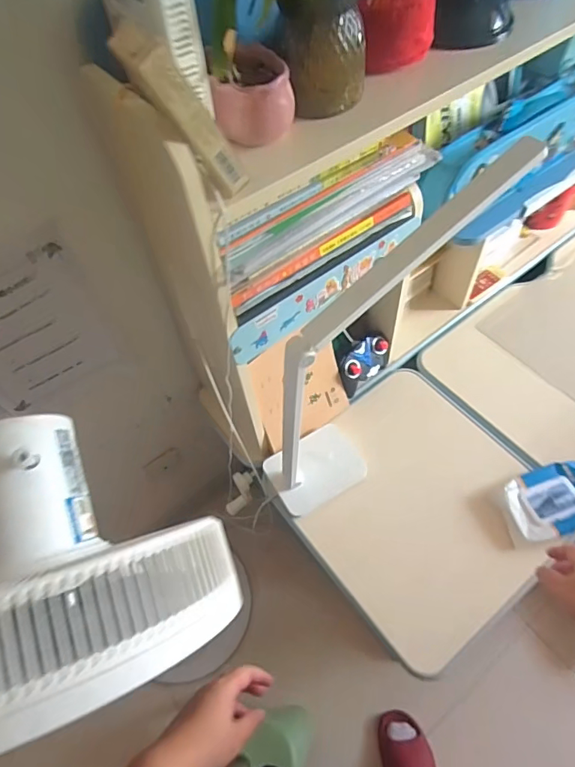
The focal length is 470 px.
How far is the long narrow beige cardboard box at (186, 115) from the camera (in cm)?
40.2
